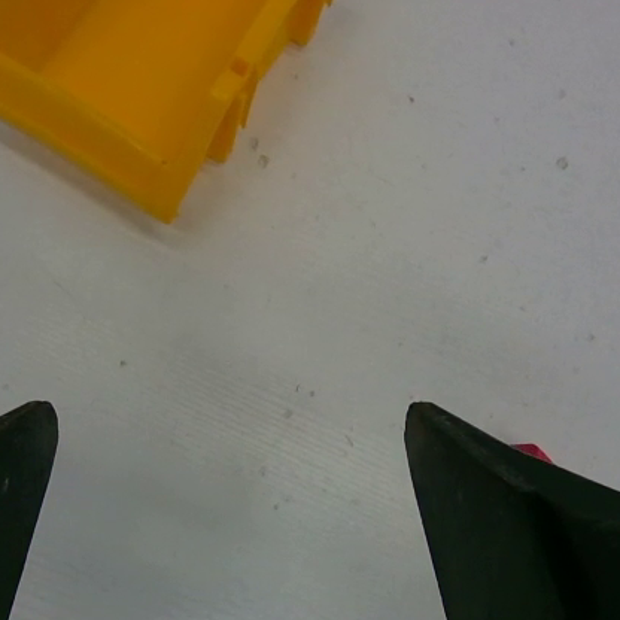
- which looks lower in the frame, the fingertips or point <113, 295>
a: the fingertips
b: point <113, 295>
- a
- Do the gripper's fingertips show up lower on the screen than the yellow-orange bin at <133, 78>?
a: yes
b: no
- a
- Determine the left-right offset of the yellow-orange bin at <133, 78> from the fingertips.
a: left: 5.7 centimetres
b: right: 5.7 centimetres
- a
